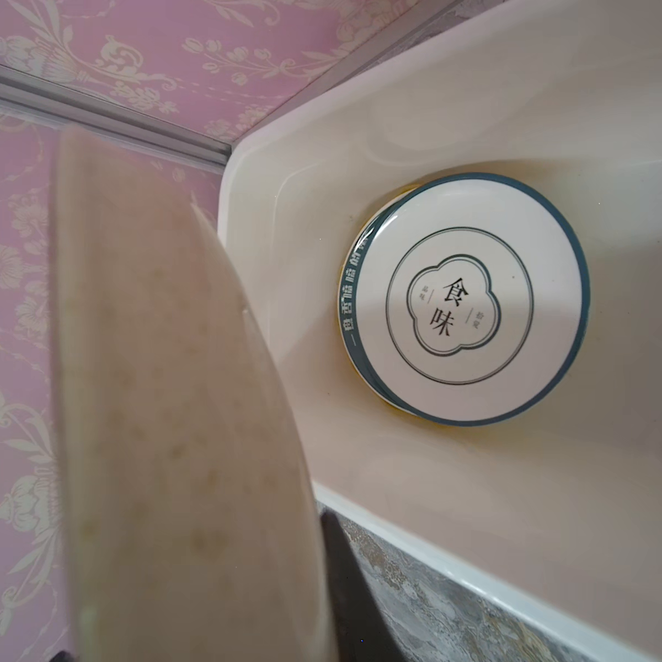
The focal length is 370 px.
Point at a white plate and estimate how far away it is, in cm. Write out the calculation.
Location: (463, 295)
Edges: (351, 358), (579, 244)
Span in the image = √((579 - 351)² + (358 - 244)²) = 255 px
Actual span ≈ 18.9 cm
Depth = focal length × actual span / span in the image = 370 × 18.9 / 255 = 27.4 cm
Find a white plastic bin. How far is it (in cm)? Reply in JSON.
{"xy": [629, 95], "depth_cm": 17.7}
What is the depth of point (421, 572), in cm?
37.6
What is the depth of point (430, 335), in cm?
31.3
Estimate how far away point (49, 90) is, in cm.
47.9
